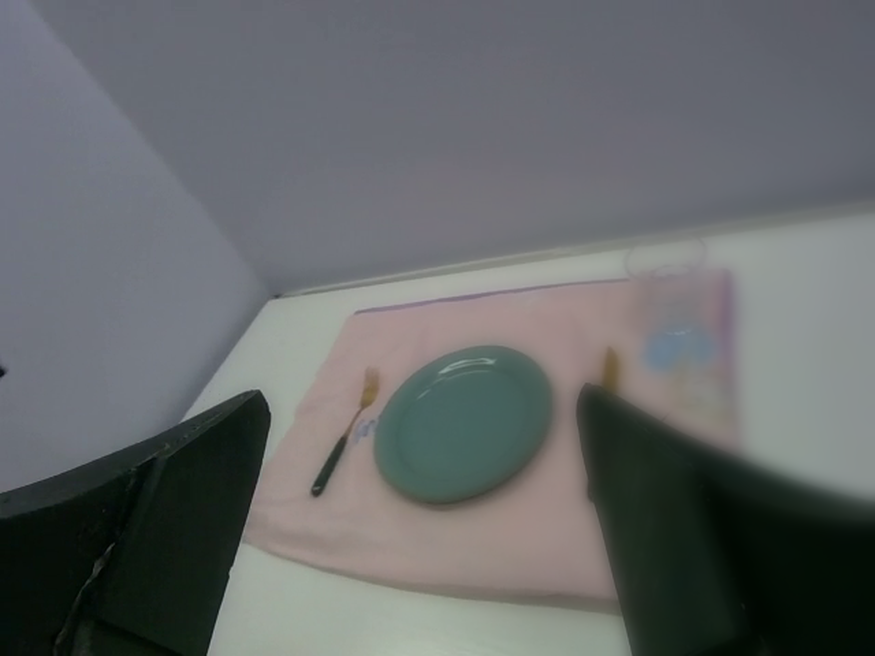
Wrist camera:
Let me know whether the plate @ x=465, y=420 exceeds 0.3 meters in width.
no
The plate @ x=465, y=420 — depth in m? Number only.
0.625
